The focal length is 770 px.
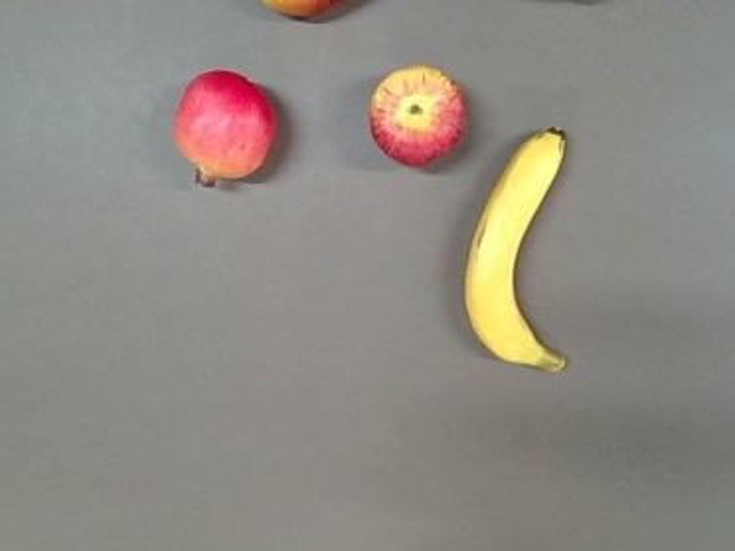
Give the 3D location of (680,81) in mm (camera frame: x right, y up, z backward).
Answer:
(245, 151, -603)

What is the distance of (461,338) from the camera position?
2.099 ft

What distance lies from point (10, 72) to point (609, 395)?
56.7cm

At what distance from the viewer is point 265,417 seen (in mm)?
662

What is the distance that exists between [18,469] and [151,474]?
124mm

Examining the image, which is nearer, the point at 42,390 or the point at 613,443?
the point at 613,443

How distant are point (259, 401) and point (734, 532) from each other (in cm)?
42.3

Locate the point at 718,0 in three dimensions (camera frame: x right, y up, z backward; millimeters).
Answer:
(270, 210, -594)

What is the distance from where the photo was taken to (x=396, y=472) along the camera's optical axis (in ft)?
2.155

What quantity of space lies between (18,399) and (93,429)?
7.2 centimetres

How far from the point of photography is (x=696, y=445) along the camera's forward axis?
0.630m

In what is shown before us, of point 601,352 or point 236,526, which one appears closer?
point 601,352

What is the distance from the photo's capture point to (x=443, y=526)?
0.658m

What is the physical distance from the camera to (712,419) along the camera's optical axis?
0.627 m

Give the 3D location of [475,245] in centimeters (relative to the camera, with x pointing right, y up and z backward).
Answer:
(8.4, 2.2, -59.7)

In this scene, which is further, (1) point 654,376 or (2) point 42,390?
(2) point 42,390

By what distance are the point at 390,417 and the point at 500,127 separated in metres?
0.258

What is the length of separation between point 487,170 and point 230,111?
20.7cm

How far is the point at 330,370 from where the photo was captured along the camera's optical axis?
65.2 centimetres

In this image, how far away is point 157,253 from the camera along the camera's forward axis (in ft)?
2.151

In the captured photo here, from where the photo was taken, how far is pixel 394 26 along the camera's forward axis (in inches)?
24.36
